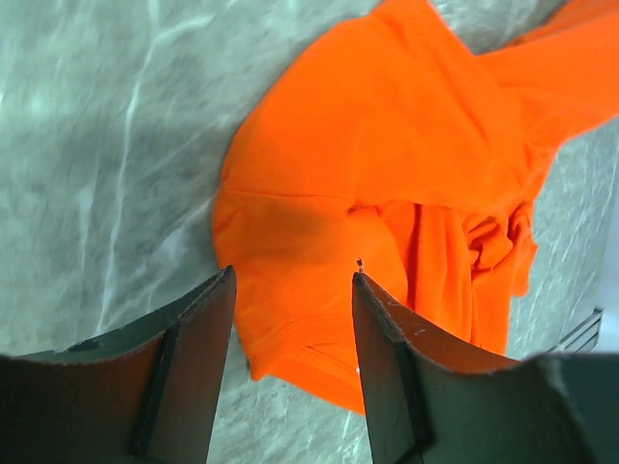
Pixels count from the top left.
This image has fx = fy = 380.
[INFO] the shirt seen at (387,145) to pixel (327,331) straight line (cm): 12
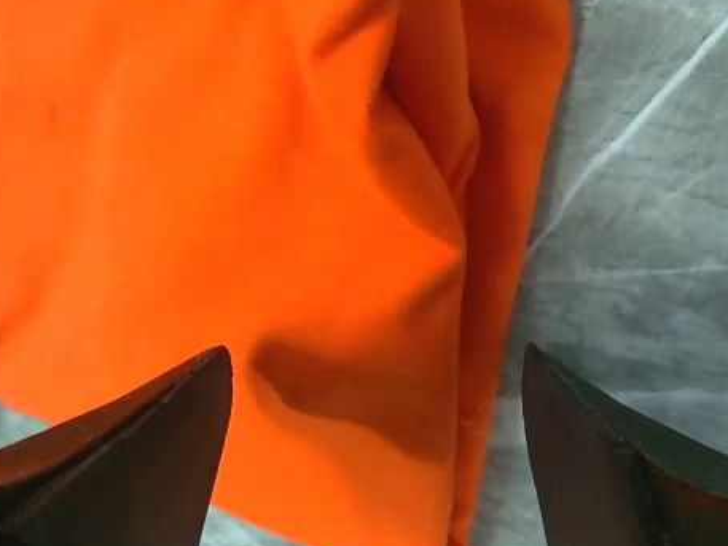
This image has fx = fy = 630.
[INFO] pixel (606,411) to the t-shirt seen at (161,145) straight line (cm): 12
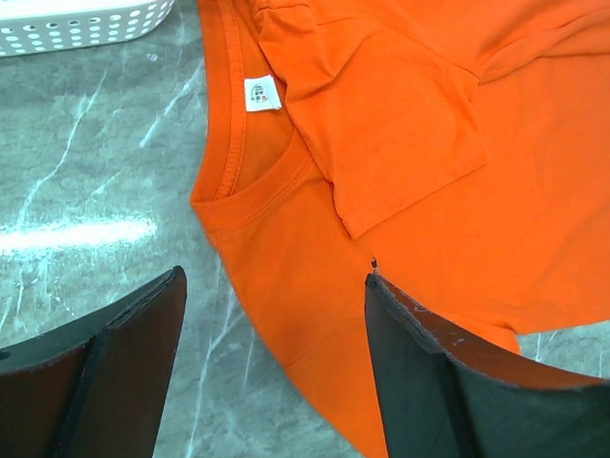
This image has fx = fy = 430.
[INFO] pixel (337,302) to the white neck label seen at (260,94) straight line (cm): 17
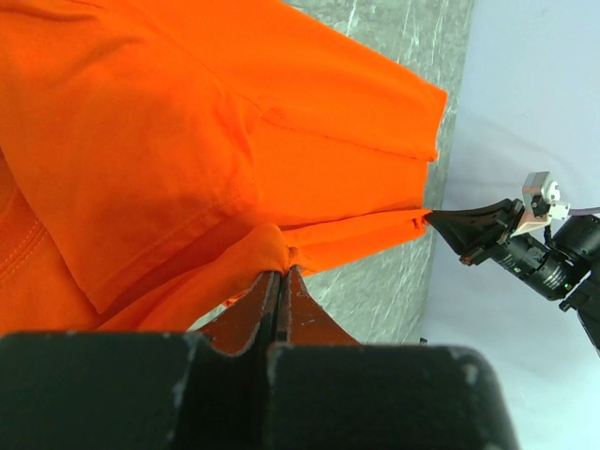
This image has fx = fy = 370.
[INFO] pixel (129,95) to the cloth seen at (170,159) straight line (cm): 5
